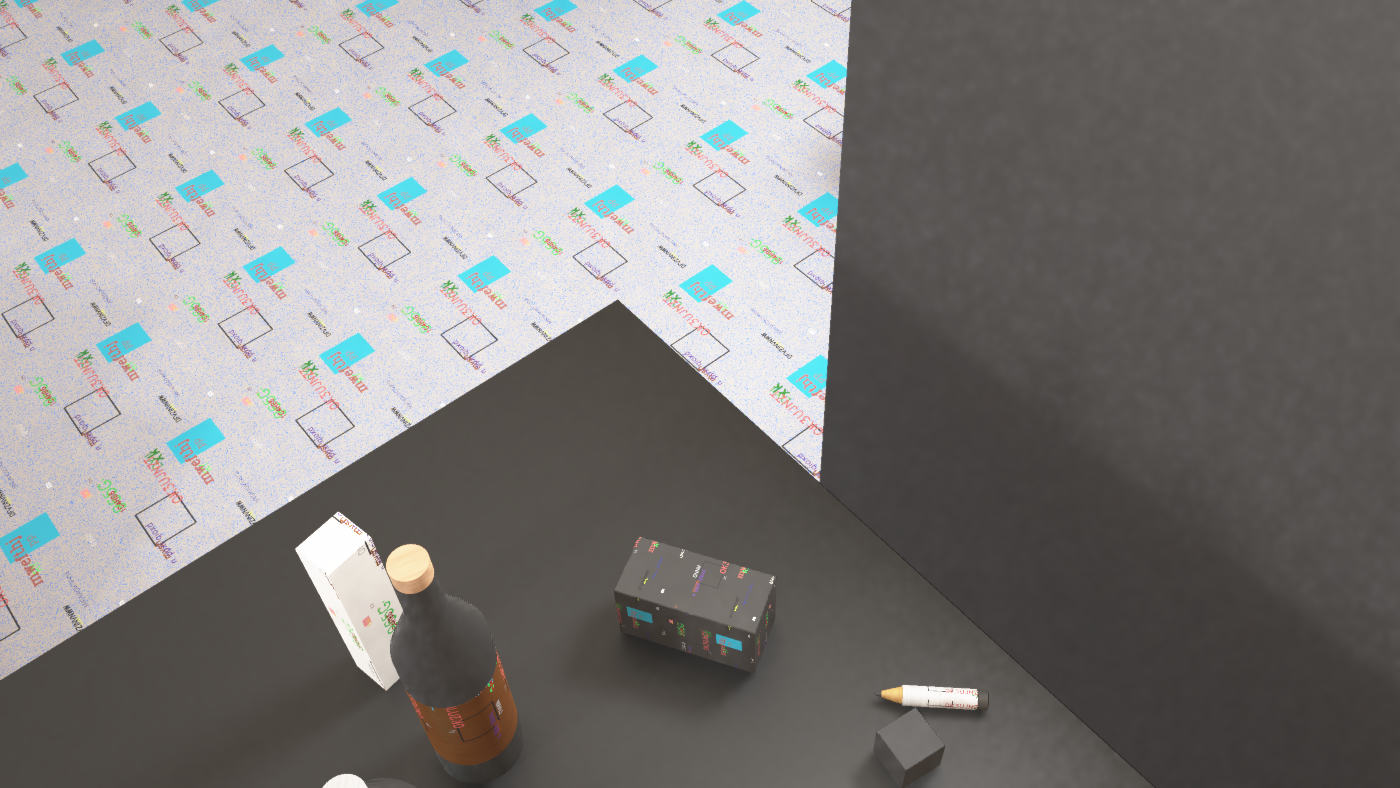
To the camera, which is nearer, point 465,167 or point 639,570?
point 639,570

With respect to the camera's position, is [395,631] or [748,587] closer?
[395,631]

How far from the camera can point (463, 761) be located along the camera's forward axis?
1.066m

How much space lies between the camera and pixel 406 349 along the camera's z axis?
248.8cm

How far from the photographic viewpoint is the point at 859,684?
1.148 m

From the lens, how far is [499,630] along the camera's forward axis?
119.4 cm

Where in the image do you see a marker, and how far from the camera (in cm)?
[938, 697], 111.9 cm

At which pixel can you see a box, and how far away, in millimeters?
(696,604), 1118 millimeters

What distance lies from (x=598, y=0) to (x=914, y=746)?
2500mm

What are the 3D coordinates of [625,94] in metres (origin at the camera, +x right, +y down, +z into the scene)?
(-0.171, -0.686, 2.949)

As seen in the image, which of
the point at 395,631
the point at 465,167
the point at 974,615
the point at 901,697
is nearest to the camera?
the point at 395,631

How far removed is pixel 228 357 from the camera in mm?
2492

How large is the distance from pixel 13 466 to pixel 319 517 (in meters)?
1.377

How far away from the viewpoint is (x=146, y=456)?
92.47 inches

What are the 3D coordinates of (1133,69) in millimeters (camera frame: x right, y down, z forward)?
(391, -292, 1159)

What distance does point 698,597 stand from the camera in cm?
112.2

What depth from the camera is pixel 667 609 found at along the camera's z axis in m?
1.121

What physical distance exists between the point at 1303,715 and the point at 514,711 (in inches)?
36.49

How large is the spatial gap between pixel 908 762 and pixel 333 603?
0.491 m
